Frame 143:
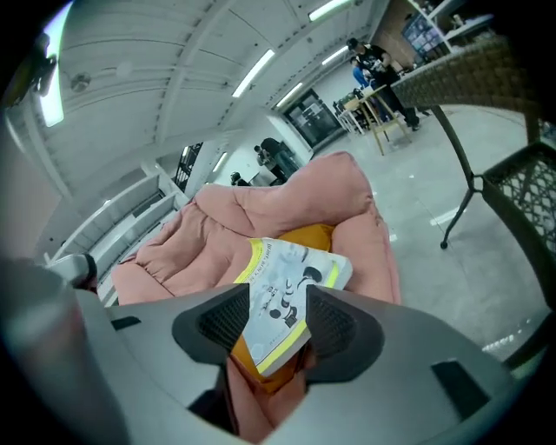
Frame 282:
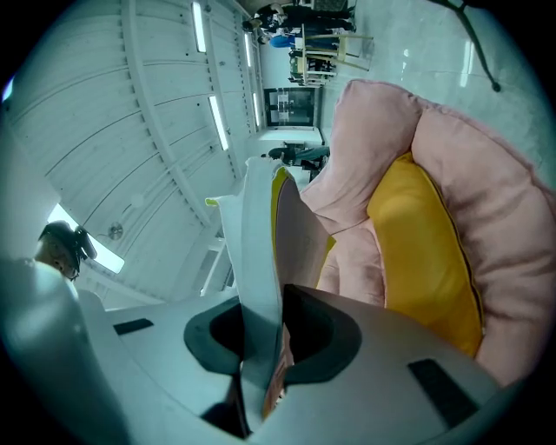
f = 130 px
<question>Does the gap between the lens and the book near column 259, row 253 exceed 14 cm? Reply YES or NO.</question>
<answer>NO</answer>
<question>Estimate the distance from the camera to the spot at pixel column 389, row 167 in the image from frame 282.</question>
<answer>20.6 cm</answer>
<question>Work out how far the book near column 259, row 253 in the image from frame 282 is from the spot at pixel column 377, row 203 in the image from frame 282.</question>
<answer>28.2 cm</answer>
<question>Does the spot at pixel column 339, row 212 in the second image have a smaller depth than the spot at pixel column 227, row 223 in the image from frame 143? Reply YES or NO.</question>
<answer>YES</answer>
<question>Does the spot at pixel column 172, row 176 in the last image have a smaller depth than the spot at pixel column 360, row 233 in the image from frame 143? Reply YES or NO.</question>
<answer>NO</answer>
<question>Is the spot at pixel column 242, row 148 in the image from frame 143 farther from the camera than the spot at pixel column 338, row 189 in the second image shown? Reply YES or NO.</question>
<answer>YES</answer>
